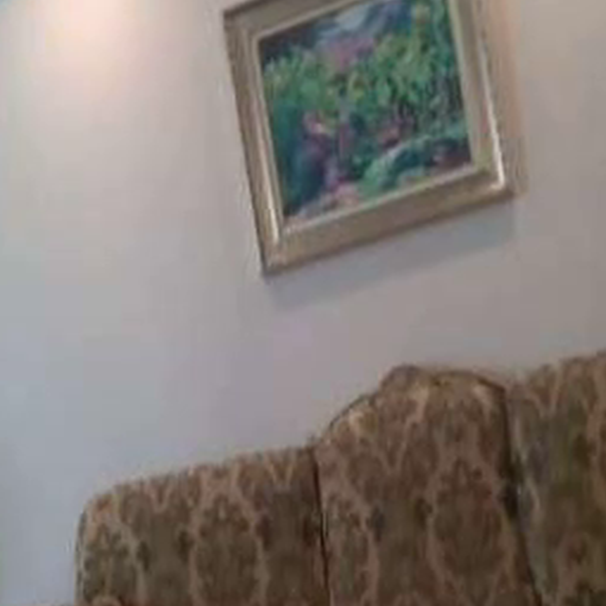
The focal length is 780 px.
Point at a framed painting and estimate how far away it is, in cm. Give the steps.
Position in the image: (362, 67)
Edges: (240, 116), (491, 75)
Size in pixels = √((491 - 240)² + (116 - 75)²) = 254 px
Real size ≈ 77.3 cm
Distance from the camera = focal length × real size / size in pixels = 780 × 77.3 / 254 = 237.4 cm
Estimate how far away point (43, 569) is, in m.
2.58
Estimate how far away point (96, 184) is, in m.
2.56
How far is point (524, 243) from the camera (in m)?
2.28
